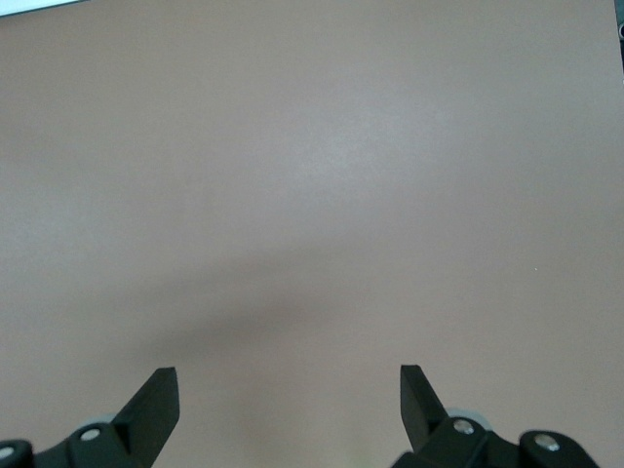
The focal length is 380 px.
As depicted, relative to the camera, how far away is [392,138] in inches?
24.61

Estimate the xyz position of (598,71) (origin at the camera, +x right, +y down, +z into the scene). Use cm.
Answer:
(46.7, -27.0, 61.6)

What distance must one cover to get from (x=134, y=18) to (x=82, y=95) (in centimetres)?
15.1

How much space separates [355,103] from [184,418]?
2.024 ft

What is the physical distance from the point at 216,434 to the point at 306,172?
0.486 meters

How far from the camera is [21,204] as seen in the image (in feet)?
2.068

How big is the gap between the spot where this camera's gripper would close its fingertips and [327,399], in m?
0.549

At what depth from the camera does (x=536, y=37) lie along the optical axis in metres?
0.610

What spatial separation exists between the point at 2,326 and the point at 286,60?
0.660m

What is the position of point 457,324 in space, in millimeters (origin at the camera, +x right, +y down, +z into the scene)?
(250, 155, 655)

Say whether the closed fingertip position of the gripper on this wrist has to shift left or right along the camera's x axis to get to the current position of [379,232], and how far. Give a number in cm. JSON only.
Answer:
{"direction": "right", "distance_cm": 12.2}

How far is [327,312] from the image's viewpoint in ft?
2.142

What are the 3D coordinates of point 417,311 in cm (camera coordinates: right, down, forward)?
(17.9, 13.2, 65.5)

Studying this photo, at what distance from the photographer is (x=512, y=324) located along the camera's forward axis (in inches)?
25.82

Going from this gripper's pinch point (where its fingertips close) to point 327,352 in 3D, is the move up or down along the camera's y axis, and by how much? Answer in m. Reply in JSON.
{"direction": "down", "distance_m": 0.144}

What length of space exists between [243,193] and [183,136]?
13.4cm

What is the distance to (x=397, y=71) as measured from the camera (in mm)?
614

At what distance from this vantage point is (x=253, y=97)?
617mm

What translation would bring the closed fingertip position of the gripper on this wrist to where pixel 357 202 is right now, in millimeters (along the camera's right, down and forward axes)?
(83, -116, 478)

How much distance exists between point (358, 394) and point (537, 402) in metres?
0.322

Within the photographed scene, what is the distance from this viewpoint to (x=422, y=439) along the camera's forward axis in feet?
0.391

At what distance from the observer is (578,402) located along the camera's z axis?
0.669 meters
